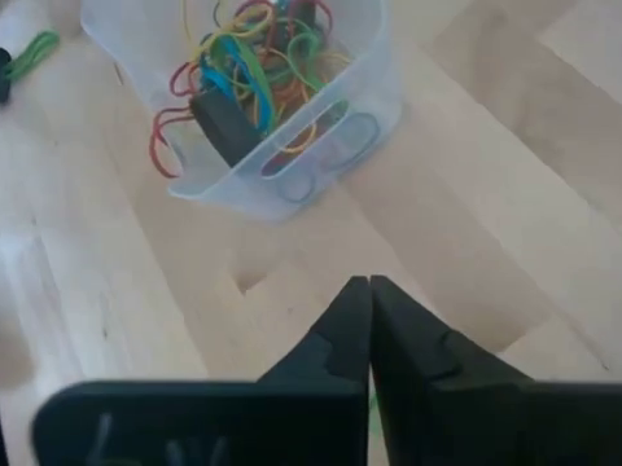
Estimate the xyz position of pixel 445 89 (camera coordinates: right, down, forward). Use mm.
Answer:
(82, -87, 253)

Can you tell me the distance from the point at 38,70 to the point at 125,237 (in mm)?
248

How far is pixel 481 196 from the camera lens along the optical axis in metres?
0.229

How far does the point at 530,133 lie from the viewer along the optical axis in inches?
8.91

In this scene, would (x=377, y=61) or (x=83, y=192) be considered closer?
(x=377, y=61)

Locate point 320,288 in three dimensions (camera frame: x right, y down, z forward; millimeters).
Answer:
(6, 33, 254)

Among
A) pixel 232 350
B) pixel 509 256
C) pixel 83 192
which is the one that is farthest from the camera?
pixel 83 192

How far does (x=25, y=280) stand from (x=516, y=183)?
390mm

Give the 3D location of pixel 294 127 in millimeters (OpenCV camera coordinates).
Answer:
(-7, -50, 200)

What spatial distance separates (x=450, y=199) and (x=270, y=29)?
160 mm

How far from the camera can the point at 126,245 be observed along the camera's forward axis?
1.080 feet

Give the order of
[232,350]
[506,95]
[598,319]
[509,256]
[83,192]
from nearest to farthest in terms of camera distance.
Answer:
1. [598,319]
2. [509,256]
3. [506,95]
4. [232,350]
5. [83,192]

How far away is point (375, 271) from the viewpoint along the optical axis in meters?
0.243

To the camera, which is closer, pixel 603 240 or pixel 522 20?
pixel 603 240

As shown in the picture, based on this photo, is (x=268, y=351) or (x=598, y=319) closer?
(x=598, y=319)

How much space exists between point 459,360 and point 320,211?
0.207 metres

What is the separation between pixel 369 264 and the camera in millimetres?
245

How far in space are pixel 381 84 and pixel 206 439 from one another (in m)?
0.210

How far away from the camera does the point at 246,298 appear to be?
0.273 metres

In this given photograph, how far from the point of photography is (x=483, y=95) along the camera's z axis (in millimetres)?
242

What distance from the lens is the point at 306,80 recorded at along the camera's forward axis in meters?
0.275

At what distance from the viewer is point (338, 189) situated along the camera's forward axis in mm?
266
